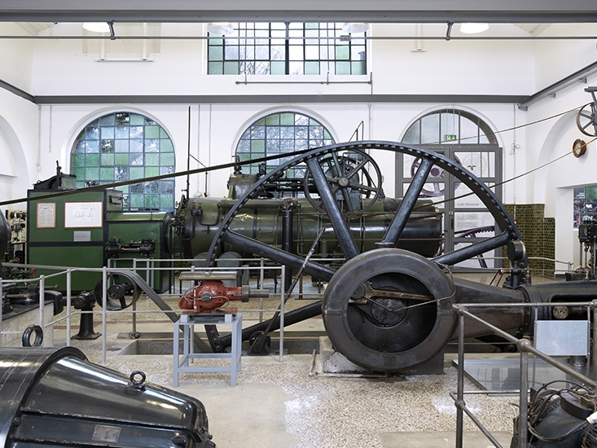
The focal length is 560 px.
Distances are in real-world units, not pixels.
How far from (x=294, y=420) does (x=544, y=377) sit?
118 inches

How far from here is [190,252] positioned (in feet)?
28.8

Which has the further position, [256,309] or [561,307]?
[256,309]

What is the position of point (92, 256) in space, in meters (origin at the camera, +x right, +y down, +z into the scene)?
(-3.10, 0.50, 8.54)

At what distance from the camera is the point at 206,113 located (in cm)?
1196

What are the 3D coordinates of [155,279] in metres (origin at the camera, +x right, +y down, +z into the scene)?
(-2.31, 0.90, 9.10)

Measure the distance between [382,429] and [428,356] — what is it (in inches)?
32.5

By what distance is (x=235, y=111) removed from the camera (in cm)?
1196

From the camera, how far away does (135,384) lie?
5.05ft

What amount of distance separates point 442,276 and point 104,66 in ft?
33.5

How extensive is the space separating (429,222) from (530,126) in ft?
15.4

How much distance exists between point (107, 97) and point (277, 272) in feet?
17.9

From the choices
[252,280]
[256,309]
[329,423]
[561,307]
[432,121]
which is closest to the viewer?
[329,423]

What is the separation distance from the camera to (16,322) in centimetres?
509

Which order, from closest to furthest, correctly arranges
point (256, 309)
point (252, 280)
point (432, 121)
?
point (256, 309), point (252, 280), point (432, 121)

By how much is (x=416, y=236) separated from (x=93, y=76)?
7.78m

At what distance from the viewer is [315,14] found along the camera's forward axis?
25.6ft

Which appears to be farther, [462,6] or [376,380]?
[462,6]

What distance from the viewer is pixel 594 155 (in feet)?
29.8

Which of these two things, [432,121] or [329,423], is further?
[432,121]

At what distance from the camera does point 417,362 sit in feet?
13.1

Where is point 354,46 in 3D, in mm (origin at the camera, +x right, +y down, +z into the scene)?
(1233, -3878, 12252)

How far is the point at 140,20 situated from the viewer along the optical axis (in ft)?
26.5
